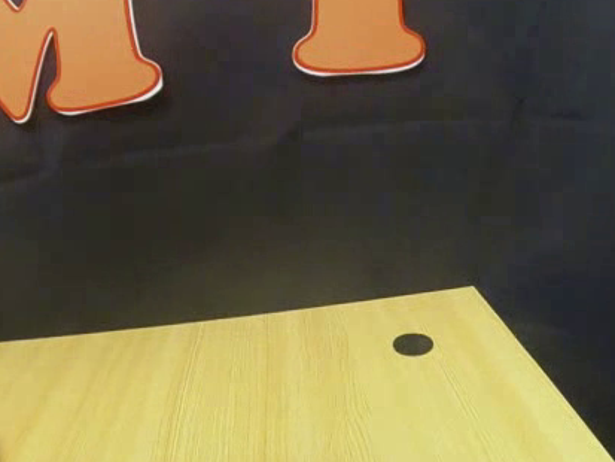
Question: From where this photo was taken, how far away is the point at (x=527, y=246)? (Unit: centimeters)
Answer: around 68.0 cm

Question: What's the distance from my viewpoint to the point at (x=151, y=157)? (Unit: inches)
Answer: around 22.8 in

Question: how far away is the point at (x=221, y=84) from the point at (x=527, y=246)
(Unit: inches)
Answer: around 20.2 in

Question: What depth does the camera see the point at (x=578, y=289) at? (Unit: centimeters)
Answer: around 68.1 cm

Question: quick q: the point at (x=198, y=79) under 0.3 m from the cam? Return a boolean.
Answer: false

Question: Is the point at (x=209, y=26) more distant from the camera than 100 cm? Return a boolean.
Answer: false

